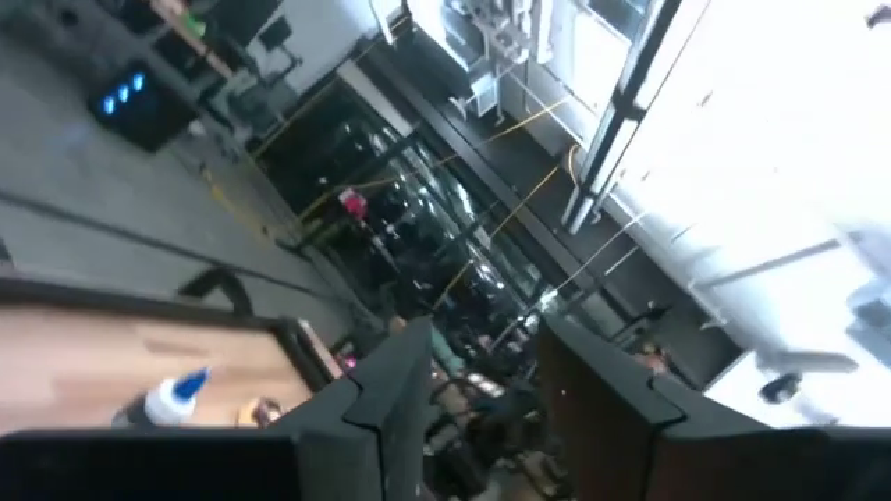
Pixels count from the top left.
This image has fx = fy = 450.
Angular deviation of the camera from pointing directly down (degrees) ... 90
